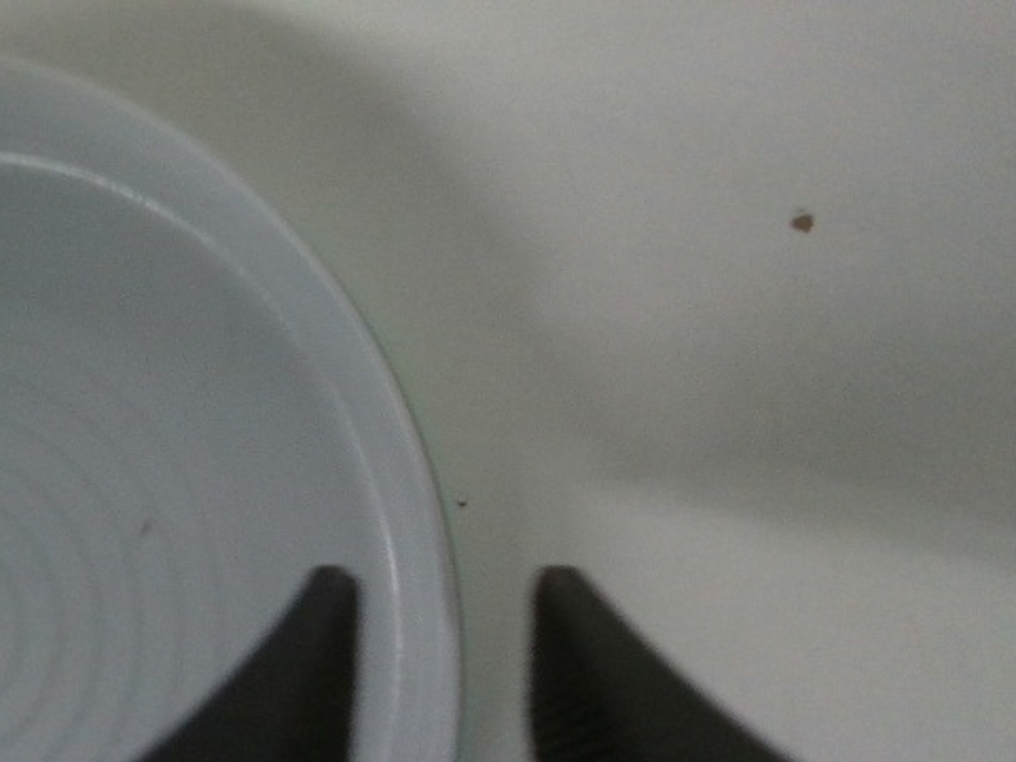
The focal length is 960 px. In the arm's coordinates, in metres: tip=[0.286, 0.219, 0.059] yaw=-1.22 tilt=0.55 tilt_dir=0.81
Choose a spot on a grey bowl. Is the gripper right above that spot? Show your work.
Grey bowl: pixel (32, 466)
Spot straight below the gripper: (509, 595)
Gap right in the image ≈ -0.092 m
Gap up in the image ≈ 0.023 m
Image right, in the arm's axes = (cos(yaw), sin(yaw)) = (cos(-1.22), sin(-1.22)) = (0.344, -0.939)
Image up, in the arm's axes = (-sin(yaw), cos(yaw)) = (0.939, 0.344)
Move = gap right × image right + gap up × image up = -0.092 × (0.344, -0.939) + 0.023 × (0.939, 0.344) = (-0.010, 0.094) m
Goal = tip + move = (0.286, 0.219) + (-0.010, 0.094) = (0.276, 0.313) m
Length of the move = √((-0.010)² + 0.094²) = 0.095 m
Lined up (within 0.02 m)? 0.095 ≥ 0.02, so no
